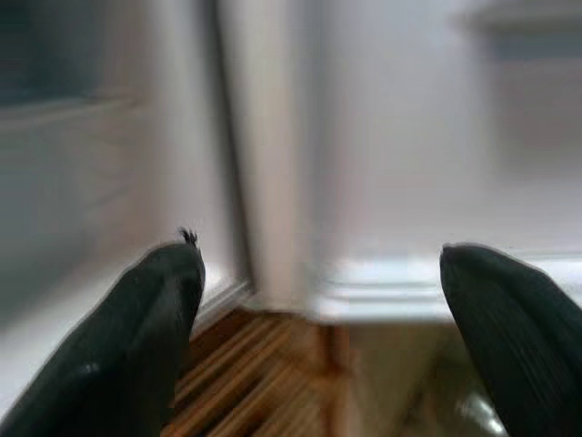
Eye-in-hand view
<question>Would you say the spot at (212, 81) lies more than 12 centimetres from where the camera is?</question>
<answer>Yes.</answer>
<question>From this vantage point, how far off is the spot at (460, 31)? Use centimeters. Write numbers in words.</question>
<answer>Twenty-four centimetres.</answer>
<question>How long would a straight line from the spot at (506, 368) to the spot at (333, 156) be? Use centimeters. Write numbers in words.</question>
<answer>Twenty-two centimetres.</answer>
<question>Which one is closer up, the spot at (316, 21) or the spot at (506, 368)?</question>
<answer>The spot at (506, 368).</answer>
